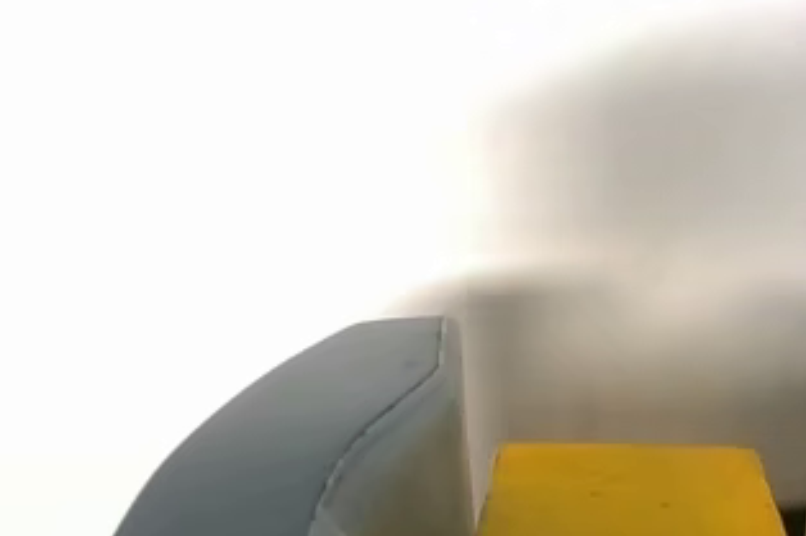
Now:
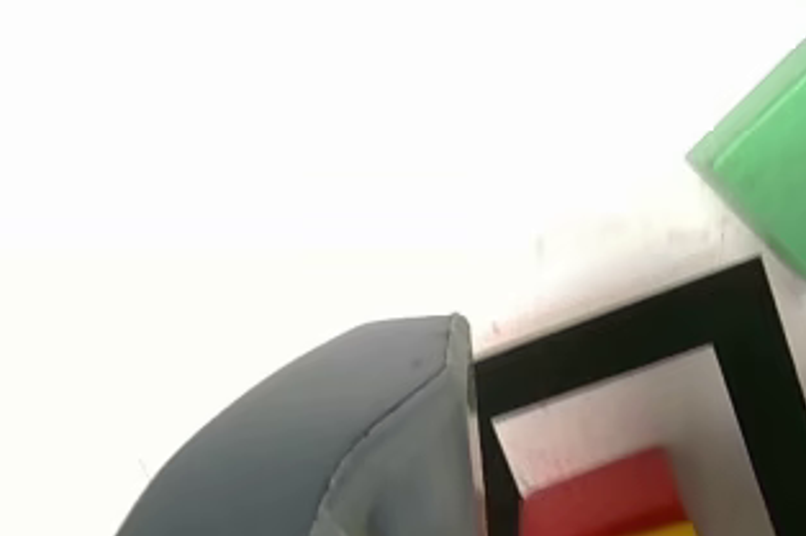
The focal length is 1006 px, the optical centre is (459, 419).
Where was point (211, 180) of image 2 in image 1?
[369, 214]
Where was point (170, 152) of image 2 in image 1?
[317, 163]
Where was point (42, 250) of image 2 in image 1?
[99, 258]
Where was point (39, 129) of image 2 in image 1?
[126, 89]
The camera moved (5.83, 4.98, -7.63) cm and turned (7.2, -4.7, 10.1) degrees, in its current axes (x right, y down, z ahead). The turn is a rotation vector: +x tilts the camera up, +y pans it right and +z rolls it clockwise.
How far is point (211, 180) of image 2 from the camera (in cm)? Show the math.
Match in image 1: (369, 214)
Lens distortion: small
Without the rotation = (369, 214) rotated by (-7.2, 4.7, -10.1) degrees = (429, 354)
Shift in x = 429 - 211 = 218 px
Pixels from centre = 429 - 459 = -30 px
Depth = (focal length * move right - pixels from centre * move ahead) / shift = (1006 * 5.83 - (-30) * (-7.63)) / 218 = (5864.98 - 228.9) / 218 = 5636.08 / 218 = 25.9 cm
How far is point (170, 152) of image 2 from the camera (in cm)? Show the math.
Match in image 1: (317, 163)
Lens distortion: small
Without the rotation = (317, 163) rotated by (-7.2, 4.7, -10.1) degrees = (372, 316)
Shift in x = 372 - 170 = 202 px
Pixels from centre = 372 - 459 = -87 px
Depth = (focal length * move right - pixels from centre * move ahead) / shift = (1006 * 5.83 - (-87) * (-7.63)) / 202 = (5864.98 - 663.81) / 202 = 5201.17 / 202 = 25.7 cm
